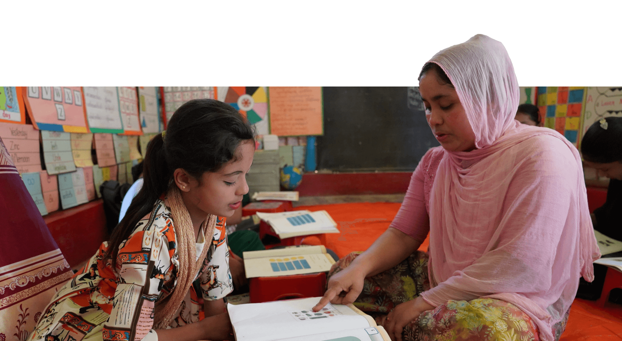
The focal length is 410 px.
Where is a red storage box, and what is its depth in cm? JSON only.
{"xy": [287, 287], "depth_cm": 115.8}
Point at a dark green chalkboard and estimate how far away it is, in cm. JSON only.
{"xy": [373, 128], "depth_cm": 308.1}
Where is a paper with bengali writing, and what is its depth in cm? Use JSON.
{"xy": [296, 110], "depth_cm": 301.6}
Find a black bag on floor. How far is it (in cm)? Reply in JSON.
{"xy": [112, 201], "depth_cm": 182.4}
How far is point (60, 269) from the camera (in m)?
1.040
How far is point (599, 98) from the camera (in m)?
2.197
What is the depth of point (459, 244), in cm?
98.1
